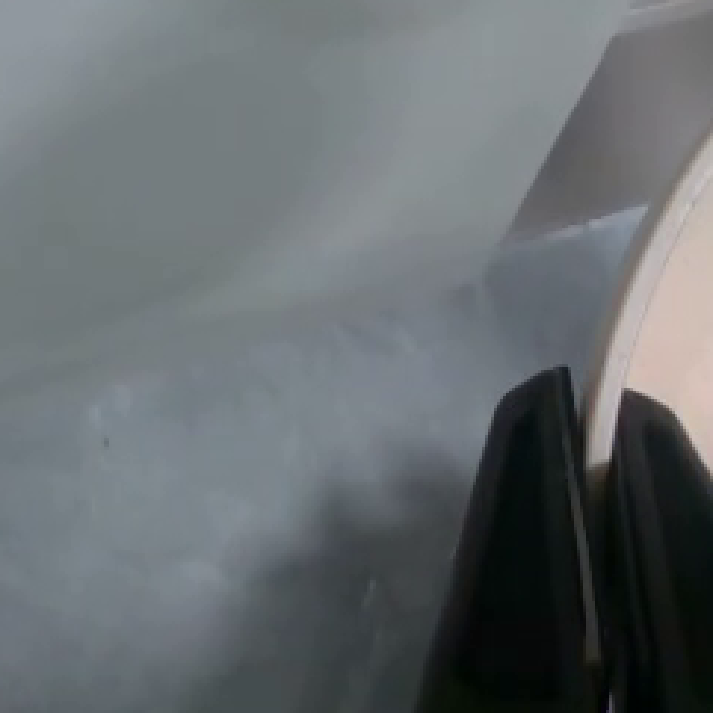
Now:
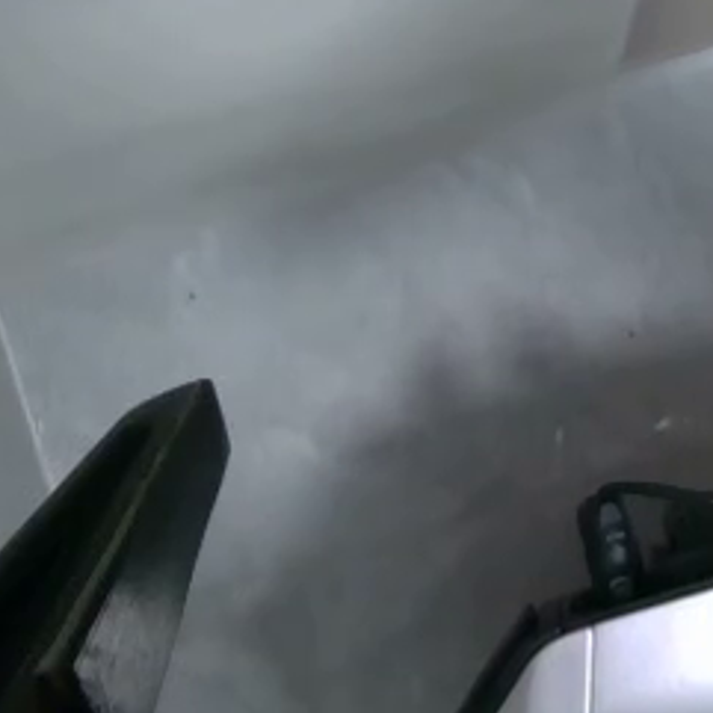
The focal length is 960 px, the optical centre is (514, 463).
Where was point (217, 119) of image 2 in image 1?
[223, 284]
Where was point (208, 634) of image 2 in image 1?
out of view
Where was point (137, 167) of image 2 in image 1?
[144, 321]
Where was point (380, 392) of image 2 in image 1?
[284, 521]
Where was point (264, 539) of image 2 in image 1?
[176, 667]
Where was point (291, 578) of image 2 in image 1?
[202, 702]
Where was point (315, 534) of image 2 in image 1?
[225, 657]
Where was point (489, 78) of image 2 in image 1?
[420, 253]
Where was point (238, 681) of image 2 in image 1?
out of view
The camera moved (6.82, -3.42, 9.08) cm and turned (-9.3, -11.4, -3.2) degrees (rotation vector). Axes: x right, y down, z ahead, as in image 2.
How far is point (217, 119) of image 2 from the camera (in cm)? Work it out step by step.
In image 1: (223, 284)
Lens distortion: small
Without the rotation = (223, 284) rotated by (9.3, 11.4, 3.2) degrees = (429, 115)
Shift in x = 429 - 217 = 212 px
Pixels from centre = 429 - 514 = -85 px
Depth = (focal length * move right - pixels from centre * move ahead) / shift = (960 * 6.82 - (-85) * 9.08) / 212 = (6547.2 - (-771.8)) / 212 = 7319 / 212 = 34.5 cm
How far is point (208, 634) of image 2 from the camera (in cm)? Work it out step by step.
In image 1: out of view, so can't triangulate
Depth ~ 70.5 cm
